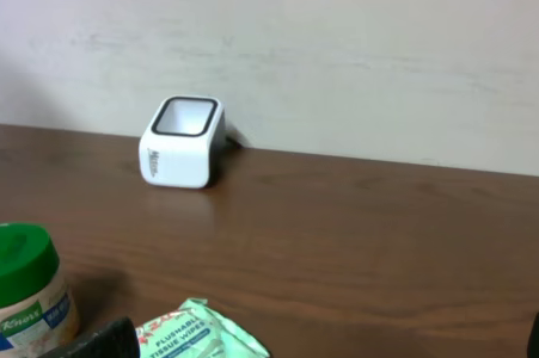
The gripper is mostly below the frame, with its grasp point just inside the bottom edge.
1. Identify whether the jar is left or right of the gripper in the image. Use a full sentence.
The side of the gripper that the jar is on is the left.
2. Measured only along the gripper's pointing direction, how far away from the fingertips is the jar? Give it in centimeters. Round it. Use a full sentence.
Looking down the gripper's axis, the fingertips are behind the jar by 11 cm.
